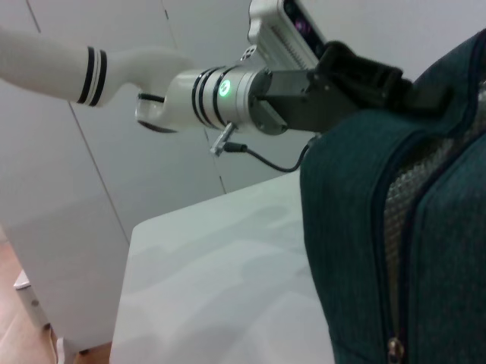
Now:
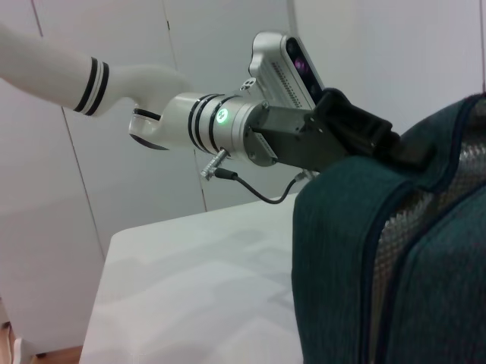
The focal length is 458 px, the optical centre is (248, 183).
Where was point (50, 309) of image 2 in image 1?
[86, 306]
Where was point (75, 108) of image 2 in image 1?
[78, 101]
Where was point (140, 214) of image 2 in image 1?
[162, 205]
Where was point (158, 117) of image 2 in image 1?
[162, 100]
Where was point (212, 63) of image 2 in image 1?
[215, 44]
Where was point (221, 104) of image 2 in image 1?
[222, 76]
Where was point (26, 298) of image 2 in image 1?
[62, 298]
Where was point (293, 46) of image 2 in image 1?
[291, 6]
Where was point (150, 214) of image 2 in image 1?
[172, 204]
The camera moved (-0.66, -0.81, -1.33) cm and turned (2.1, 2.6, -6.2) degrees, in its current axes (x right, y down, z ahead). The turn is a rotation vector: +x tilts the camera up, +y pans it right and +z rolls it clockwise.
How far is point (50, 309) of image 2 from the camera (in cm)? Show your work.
Match in image 1: (86, 306)
Lens distortion: small
Without the rotation = (86, 306) rotated by (-2.1, -2.6, 6.2) degrees = (47, 307)
Disparity in x = 47 - 50 = -3 px, too small to triangulate
Depth by eye ≈ 139.8 cm
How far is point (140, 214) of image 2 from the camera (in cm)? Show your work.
Match in image 1: (162, 205)
Lens distortion: small
Without the rotation = (162, 205) rotated by (-2.1, -2.6, 6.2) degrees = (137, 211)
Disparity in x = 137 - 140 = -3 px, too small to triangulate
Depth by eye ≈ 135.6 cm
